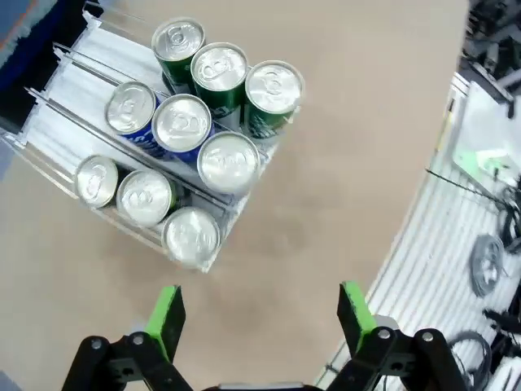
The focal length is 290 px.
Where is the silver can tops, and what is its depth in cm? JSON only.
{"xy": [177, 122], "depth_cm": 23.7}
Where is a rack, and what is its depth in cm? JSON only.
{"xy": [66, 107], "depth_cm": 36.2}
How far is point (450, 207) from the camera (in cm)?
55.0
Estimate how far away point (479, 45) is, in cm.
122.6
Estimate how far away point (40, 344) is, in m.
0.347
